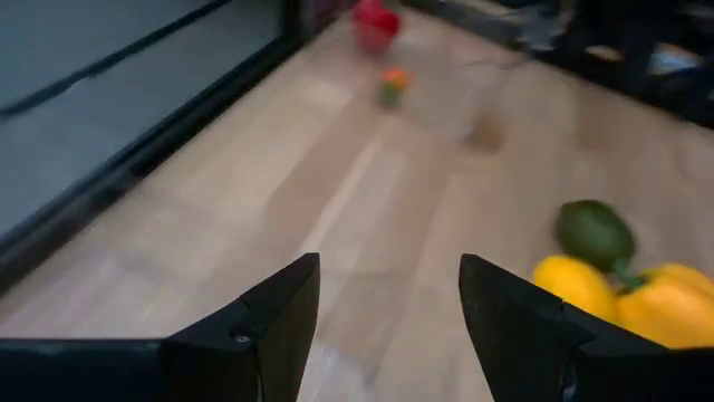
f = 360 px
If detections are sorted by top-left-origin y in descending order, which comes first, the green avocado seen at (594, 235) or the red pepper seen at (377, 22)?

the green avocado

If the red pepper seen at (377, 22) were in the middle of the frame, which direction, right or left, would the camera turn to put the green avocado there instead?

right

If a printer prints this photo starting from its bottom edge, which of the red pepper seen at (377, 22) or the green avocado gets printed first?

the green avocado

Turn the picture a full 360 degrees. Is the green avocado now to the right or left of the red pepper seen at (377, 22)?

right

